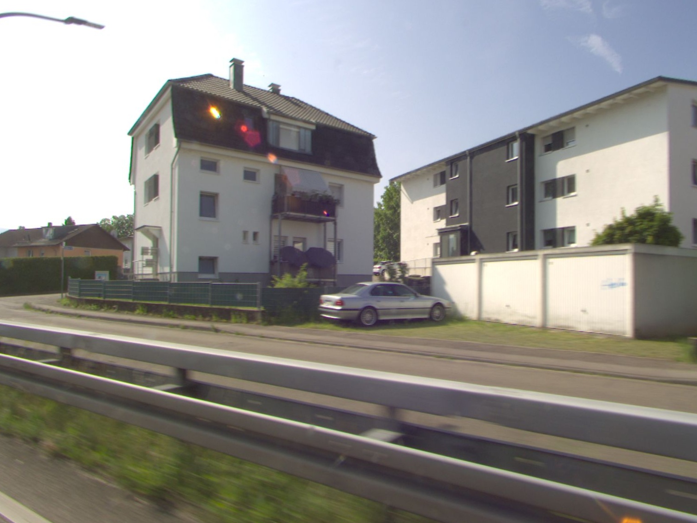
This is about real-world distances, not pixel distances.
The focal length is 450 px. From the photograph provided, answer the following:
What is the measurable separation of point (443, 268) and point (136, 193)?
852 inches

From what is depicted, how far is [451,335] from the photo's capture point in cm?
1273

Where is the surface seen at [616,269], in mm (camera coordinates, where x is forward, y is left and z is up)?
(11950, -7323, -210)

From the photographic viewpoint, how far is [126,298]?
70.3 feet

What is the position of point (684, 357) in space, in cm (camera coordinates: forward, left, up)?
(909, -710, -194)

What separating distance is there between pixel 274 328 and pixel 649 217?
615 inches

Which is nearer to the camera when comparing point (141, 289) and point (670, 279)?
point (670, 279)

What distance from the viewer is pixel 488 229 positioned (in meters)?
29.8

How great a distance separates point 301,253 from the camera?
23656 mm

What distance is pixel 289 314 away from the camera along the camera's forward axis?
52.7 ft

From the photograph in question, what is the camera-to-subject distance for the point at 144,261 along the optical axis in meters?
28.4

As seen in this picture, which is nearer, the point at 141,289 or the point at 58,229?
the point at 141,289

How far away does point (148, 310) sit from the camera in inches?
766

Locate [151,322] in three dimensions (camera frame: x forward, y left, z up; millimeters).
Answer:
(16882, 7081, -2126)

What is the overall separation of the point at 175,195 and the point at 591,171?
21.8 metres

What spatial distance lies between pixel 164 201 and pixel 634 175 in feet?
78.9

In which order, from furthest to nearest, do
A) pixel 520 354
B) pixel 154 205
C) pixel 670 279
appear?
pixel 154 205, pixel 670 279, pixel 520 354

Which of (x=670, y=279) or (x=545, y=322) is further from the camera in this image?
(x=545, y=322)

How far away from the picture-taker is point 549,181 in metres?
26.6

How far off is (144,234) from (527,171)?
23710 millimetres

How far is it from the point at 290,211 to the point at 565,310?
576 inches

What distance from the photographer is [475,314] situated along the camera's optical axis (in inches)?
669

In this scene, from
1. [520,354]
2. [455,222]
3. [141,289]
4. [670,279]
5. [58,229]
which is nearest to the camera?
[520,354]
